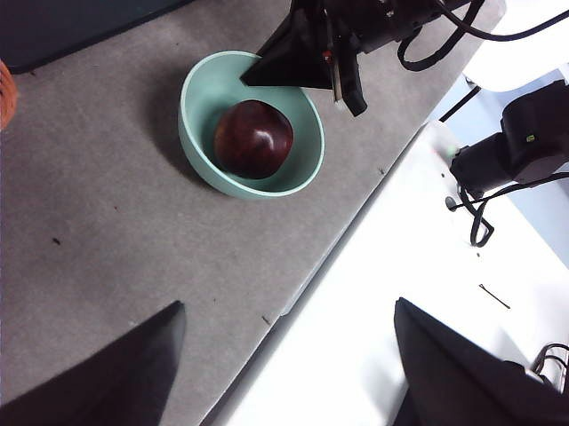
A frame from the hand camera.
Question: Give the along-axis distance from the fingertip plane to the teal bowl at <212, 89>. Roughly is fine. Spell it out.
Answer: Twenty-four centimetres

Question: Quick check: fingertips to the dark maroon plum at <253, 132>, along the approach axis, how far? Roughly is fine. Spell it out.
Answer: Twenty centimetres

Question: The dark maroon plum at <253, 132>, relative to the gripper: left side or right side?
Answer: Left

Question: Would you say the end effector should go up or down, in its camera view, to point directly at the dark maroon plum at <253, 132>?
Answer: Up

